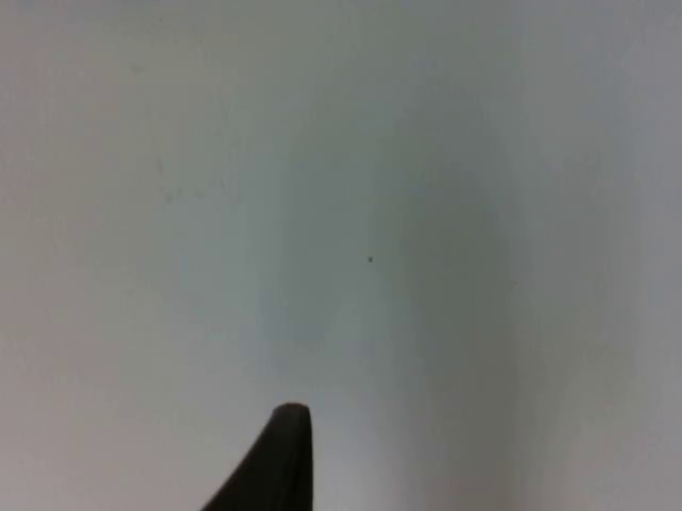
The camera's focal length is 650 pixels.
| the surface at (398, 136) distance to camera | 34 cm |
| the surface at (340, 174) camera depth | 34 cm |
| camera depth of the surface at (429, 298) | 33 cm |
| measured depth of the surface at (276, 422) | 11 cm |
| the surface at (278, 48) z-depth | 35 cm |
